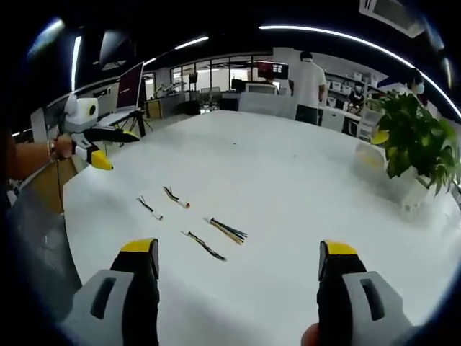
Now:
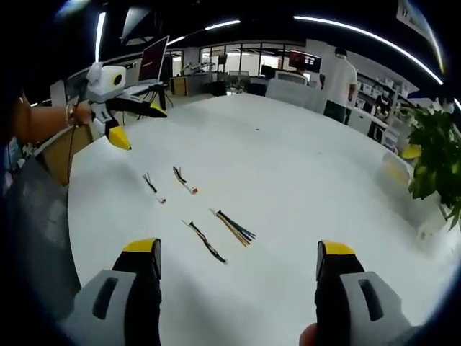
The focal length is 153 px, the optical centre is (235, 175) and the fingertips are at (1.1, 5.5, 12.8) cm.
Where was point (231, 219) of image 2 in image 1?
[223, 224]
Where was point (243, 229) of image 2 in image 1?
[235, 231]
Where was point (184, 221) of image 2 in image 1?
[183, 232]
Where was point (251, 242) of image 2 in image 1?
[244, 240]
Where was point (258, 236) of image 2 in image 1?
[249, 234]
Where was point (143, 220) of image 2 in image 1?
[145, 236]
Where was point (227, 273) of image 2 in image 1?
[227, 270]
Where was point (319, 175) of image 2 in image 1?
[297, 176]
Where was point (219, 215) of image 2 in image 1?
[213, 222]
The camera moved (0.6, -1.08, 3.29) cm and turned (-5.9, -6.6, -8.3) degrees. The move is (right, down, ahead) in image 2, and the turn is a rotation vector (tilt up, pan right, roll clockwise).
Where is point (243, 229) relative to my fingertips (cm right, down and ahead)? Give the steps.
In image 1: (235, 231)
Lens distortion: small
Without the rotation = (235, 231) rotated by (5.9, 6.6, 8.3) degrees = (246, 215)
Disparity in y = 215 - 229 = -14 px
Pixels from centre = 215 - 175 = 40 px
Depth = (focal length * move down - pixels from centre * move ahead) / disparity = (153 * (-1.08) - 40 * 3.29) / (-14) = (-165.24 - 131.6) / (-14) = -296.84 / (-14) = 21.2 cm
Right of the camera ~ 1.1 cm
Down from the camera ~ 7.9 cm
From the fingertips = (right, down, depth) - fingertips = (1.1, 7.9, 21.2) - (1.1, 5.5, 12.8) = (0.0, 2.4, 8.4) cm
Would closing now pinch that exact spot? no
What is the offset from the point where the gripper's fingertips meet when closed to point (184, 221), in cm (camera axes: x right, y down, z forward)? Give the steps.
In image 1: (183, 232)
Lens distortion: too large to triangulate
Estimated depth ~ 21.2 cm
Right of the camera ~ -7.6 cm
Down from the camera ~ 6.9 cm
From the fingertips = (right, down, depth) - fingertips = (-7.6, 6.9, 21.2) - (1.1, 5.5, 12.8) = (-8.7, 1.4, 8.4) cm
Would closing now pinch that exact spot? no
